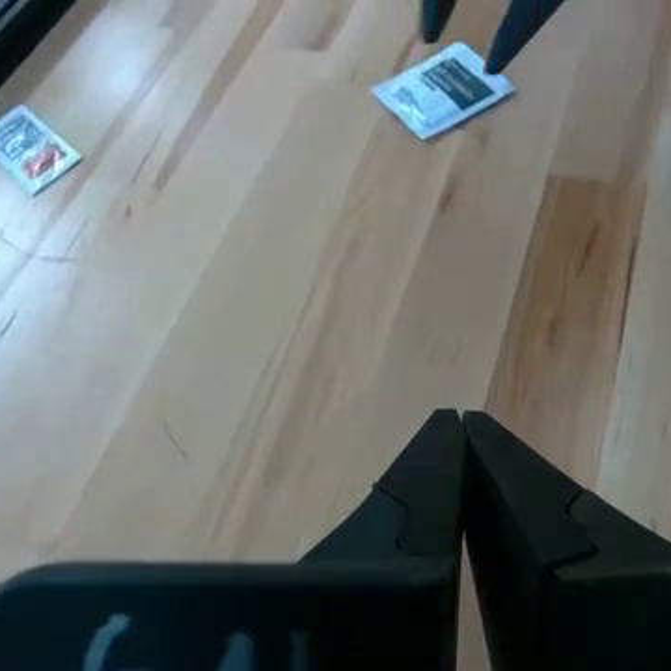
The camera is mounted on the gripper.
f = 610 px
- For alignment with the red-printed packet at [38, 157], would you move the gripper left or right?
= left
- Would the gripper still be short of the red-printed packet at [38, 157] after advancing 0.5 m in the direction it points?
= no
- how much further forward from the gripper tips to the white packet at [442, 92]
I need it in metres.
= 0.234
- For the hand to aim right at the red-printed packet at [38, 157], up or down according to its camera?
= up
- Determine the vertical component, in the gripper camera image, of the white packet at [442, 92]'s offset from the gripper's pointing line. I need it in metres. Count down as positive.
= -0.070
